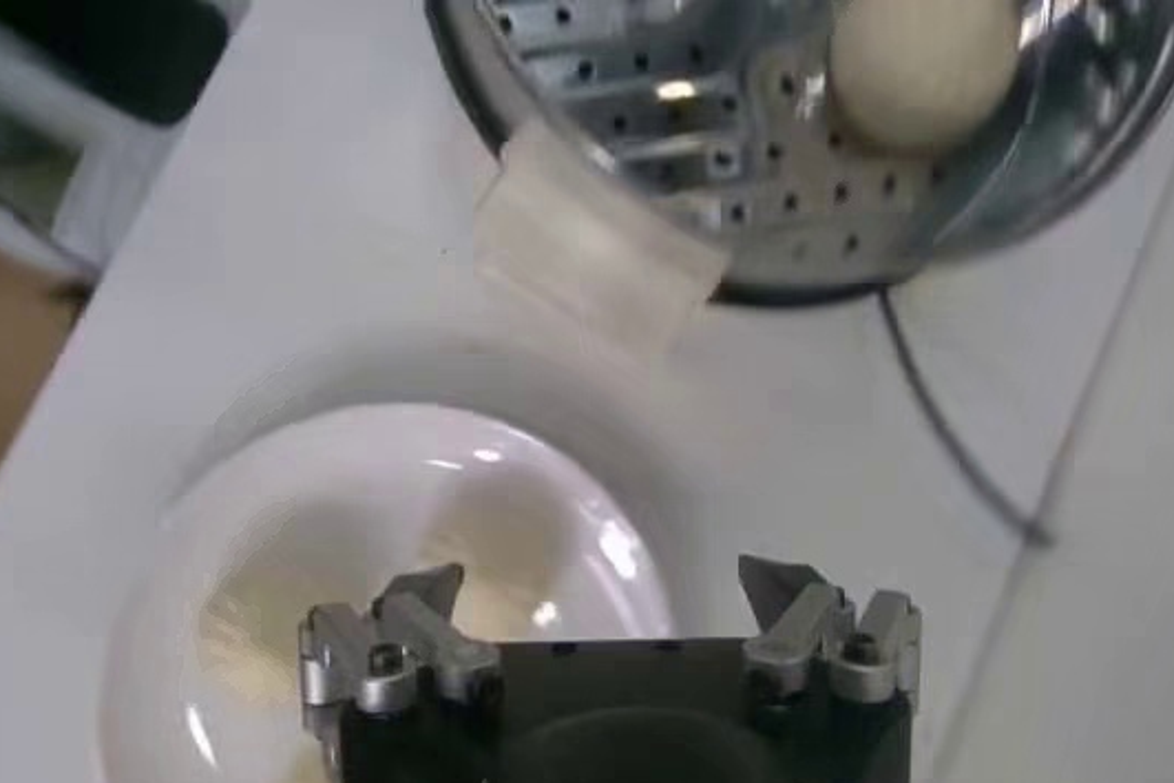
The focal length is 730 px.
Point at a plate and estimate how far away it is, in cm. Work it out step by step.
Location: (246, 554)
Endpoints: (103, 727), (587, 471)
Apparent size = sqrt((587 - 103)^2 + (727 - 471)^2) = 548 px
True size: about 29.3 cm
Distance = focal length * true size / apparent size = 730 * 29.3 / 548 = 39.0 cm
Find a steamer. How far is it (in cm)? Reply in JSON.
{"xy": [759, 202], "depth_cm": 31.1}
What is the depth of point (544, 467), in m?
0.425
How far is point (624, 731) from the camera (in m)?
0.136
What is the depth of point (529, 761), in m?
0.131
